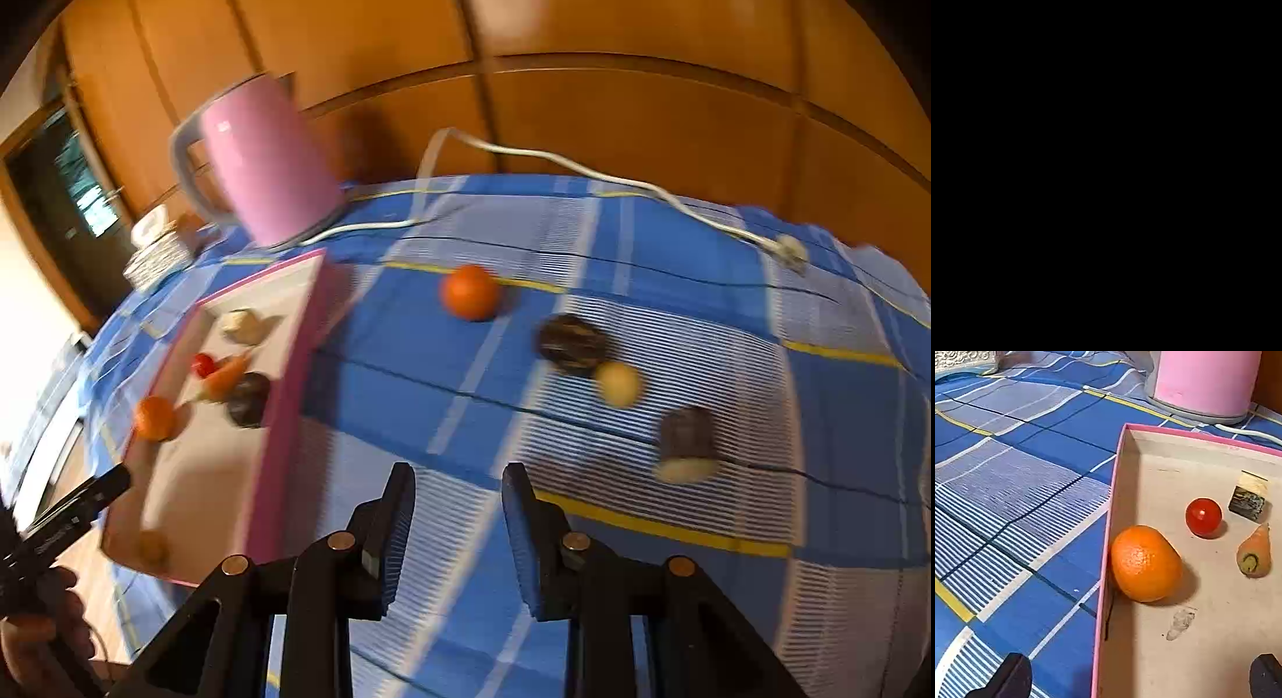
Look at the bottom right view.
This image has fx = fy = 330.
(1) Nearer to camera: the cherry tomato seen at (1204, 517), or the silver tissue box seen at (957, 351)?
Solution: Checking the cherry tomato seen at (1204, 517) against the silver tissue box seen at (957, 351), the one with less depth is the cherry tomato.
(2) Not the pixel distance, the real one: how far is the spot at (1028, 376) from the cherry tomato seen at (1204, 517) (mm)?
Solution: Going straight from the spot at (1028, 376) to the cherry tomato seen at (1204, 517) covers 425mm.
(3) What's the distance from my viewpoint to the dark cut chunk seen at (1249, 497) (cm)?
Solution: From where the picture was taken, the dark cut chunk seen at (1249, 497) is about 22.6cm away.
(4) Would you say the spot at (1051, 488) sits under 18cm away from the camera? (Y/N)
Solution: N
